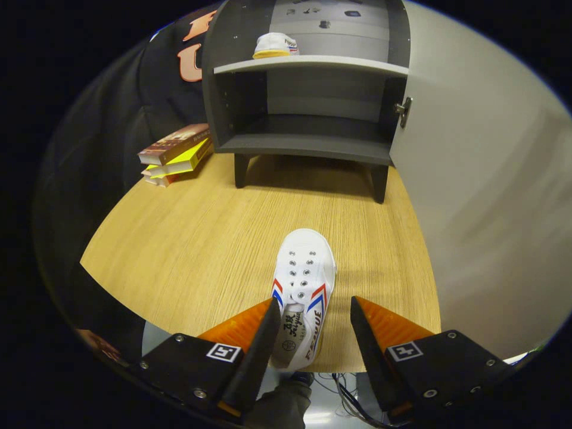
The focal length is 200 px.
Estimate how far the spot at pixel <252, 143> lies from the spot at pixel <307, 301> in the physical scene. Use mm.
Close to 318 millimetres.
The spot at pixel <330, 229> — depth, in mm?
Maybe 324 millimetres.
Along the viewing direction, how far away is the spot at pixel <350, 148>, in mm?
Close to 315 millimetres.
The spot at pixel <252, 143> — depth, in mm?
348 millimetres.
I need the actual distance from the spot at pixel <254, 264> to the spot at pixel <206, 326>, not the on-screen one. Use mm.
Roughly 135 millimetres in a straight line.
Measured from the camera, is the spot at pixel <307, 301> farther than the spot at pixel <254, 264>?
no
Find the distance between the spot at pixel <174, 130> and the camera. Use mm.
Somewhere near 638 millimetres.
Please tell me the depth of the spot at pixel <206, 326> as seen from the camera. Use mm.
217 millimetres from the camera.
